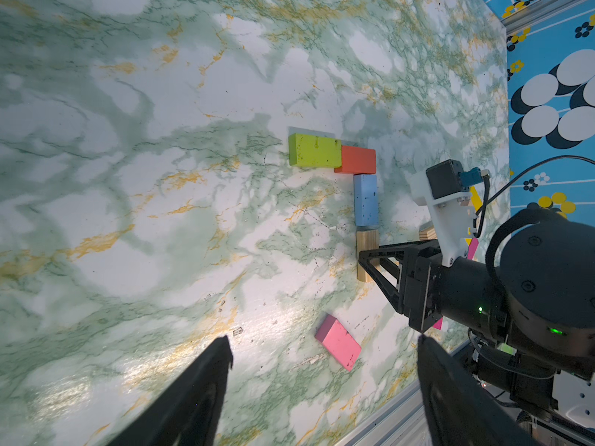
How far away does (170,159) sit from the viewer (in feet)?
0.673

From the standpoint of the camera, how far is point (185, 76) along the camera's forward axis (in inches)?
8.18

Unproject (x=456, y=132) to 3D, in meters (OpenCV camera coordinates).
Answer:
(0.311, -0.167, 0.456)

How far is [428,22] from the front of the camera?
399mm

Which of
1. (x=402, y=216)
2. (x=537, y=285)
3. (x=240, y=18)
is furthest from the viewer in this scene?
(x=402, y=216)

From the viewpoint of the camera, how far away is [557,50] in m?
0.560

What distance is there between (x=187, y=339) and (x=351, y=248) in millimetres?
193

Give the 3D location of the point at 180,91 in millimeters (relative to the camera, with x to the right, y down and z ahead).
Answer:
(-93, -100, 206)

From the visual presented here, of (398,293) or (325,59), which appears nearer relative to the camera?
(398,293)

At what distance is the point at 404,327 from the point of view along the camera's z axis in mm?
378

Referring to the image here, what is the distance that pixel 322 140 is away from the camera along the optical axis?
0.870ft

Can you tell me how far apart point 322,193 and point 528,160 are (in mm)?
715

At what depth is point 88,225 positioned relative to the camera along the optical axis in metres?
0.182

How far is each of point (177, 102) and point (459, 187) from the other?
252 mm

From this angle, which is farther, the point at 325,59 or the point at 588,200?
the point at 588,200

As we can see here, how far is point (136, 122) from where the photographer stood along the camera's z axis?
0.632 feet

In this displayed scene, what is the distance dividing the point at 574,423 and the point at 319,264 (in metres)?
0.450
